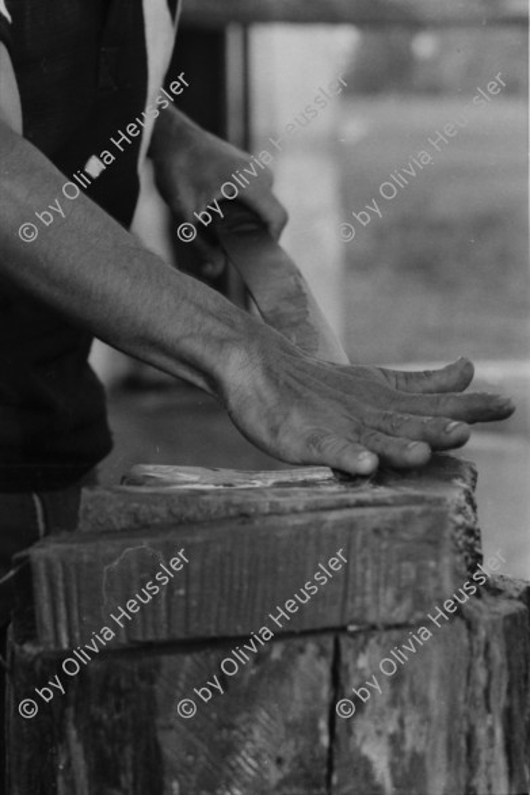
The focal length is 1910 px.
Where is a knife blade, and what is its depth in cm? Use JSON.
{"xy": [275, 282], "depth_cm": 131.8}
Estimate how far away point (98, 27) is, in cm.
121.2
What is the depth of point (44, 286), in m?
1.054
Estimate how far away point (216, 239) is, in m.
1.375
